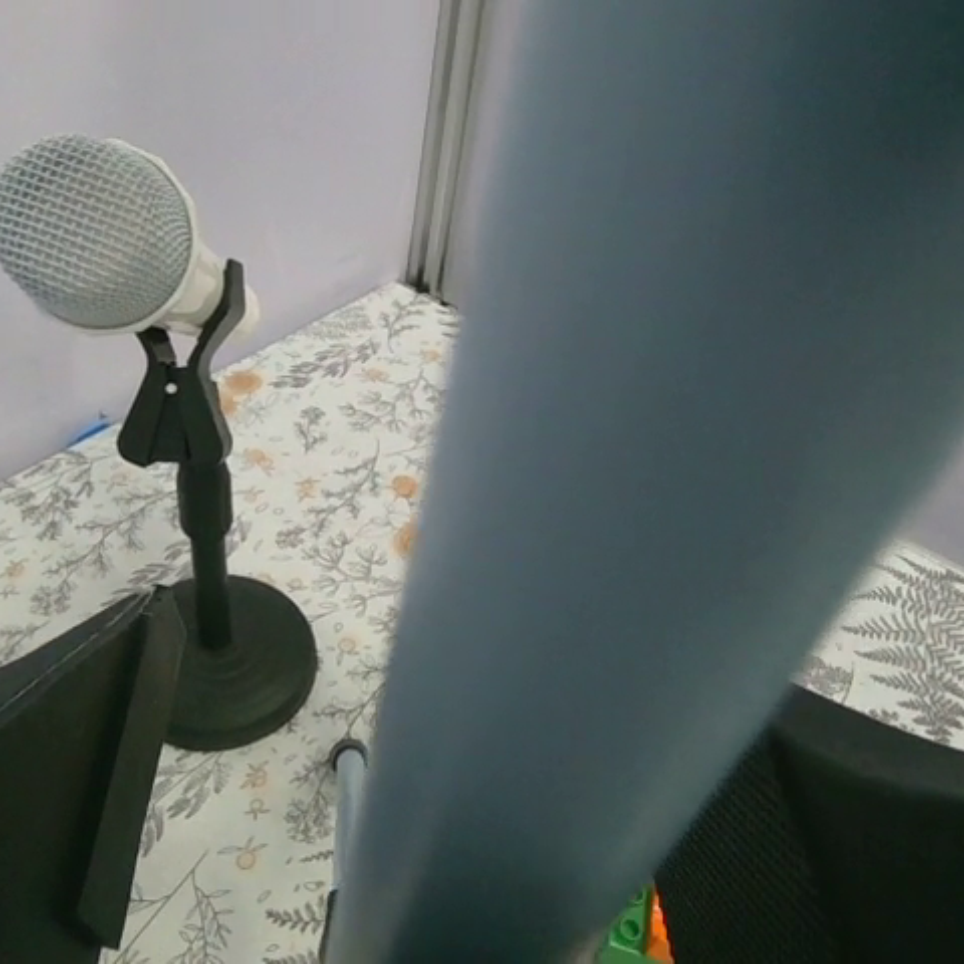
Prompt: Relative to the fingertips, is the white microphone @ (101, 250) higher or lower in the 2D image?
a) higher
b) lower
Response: a) higher

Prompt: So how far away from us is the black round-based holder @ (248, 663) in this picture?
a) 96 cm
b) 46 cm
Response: b) 46 cm

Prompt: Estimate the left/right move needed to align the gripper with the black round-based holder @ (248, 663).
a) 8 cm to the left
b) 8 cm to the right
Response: a) 8 cm to the left

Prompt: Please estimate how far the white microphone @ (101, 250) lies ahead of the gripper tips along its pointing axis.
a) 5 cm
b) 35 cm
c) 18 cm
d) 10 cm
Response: d) 10 cm

